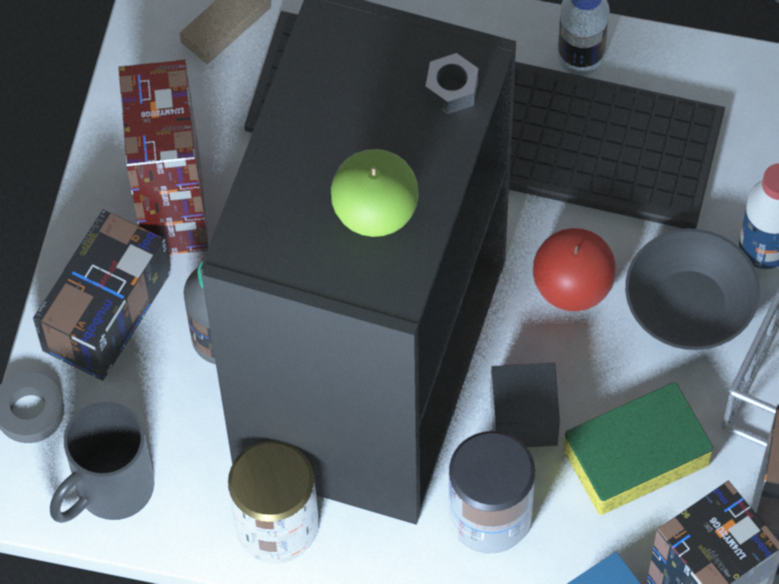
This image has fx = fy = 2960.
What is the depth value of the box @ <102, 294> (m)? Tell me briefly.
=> Its depth is about 2.64 metres.
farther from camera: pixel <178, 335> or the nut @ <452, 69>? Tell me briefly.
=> I'd go with pixel <178, 335>.
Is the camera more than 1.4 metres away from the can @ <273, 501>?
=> Yes
